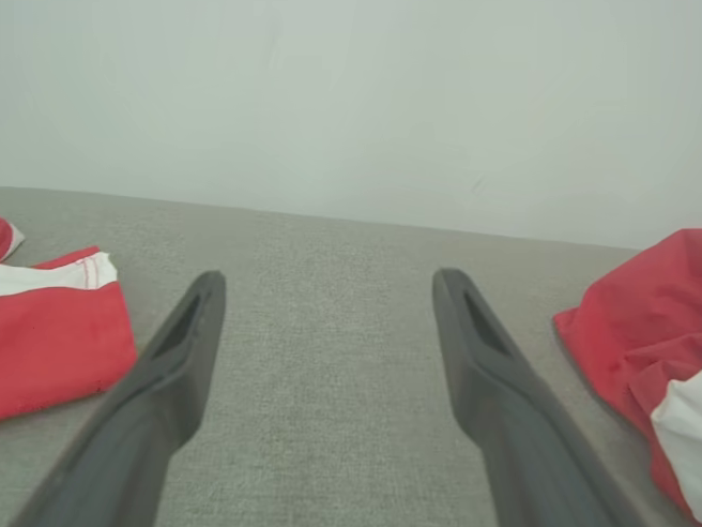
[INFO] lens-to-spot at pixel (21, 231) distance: 37cm
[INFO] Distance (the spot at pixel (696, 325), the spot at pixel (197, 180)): 51cm
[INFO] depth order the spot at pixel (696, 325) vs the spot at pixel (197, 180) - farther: The spot at pixel (197, 180)
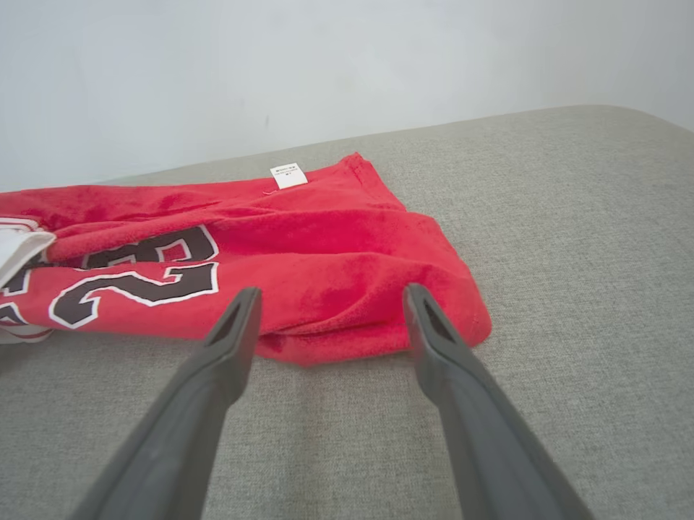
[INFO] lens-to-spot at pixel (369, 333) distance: 18cm
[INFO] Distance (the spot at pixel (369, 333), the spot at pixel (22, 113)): 73cm
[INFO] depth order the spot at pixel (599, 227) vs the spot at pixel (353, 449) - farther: The spot at pixel (599, 227)
